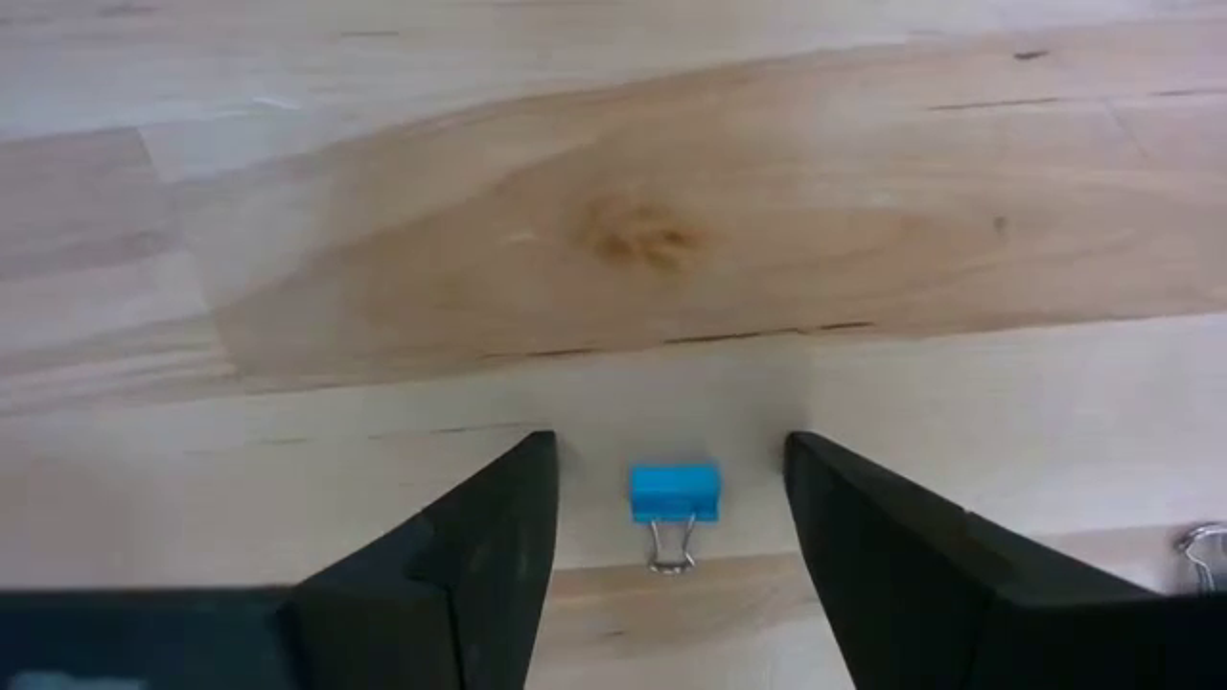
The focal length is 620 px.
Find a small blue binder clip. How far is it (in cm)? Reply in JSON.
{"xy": [675, 489], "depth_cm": 10.8}
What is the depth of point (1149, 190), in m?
0.086
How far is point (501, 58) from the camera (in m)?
0.079
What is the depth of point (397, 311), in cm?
9.5
